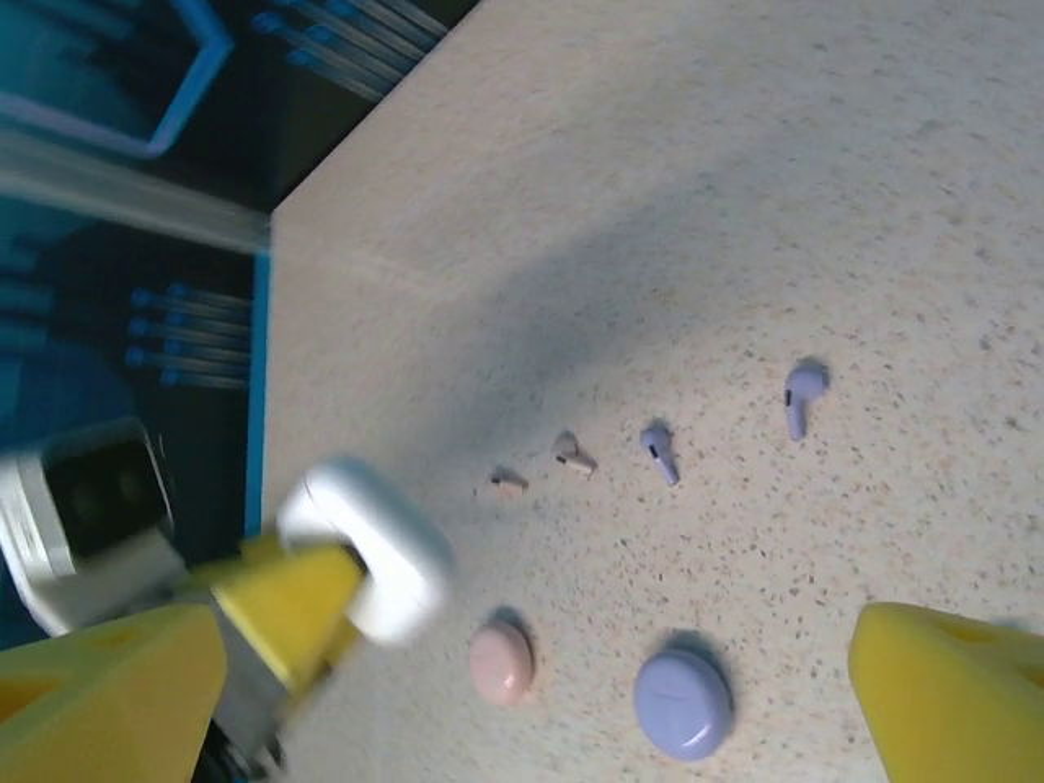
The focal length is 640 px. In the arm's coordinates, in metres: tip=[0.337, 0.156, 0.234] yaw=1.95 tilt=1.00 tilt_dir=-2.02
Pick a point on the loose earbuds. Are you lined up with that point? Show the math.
Loose earbuds: at (658, 449)
Going straight down, the gripper lands at: (955, 565)
Gap right in the picture ≈ -0.125 m
Gap up in the picture ≈ 0.056 m
Picture right, in the arm's axes = (cos(yaw), sin(yaw)) = (cos(1.95), sin(1.95)) = (-0.370, 0.929)
Picture up, in the arm's axes = (-sin(yaw), cos(yaw)) = (-0.929, -0.370)
Move = gap right × picture right + gap up × picture up = -0.125 × (-0.370, 0.929) + 0.056 × (-0.929, -0.370) = (-0.006, -0.137) m
Goal = tip + move = (0.337, 0.156) + (-0.006, -0.137) = (0.331, 0.019) m
Length of the move = √((-0.006)² + (-0.137)²) = 0.137 m
Lined up (within 0.02 m)? 0.137 ≥ 0.02, so no
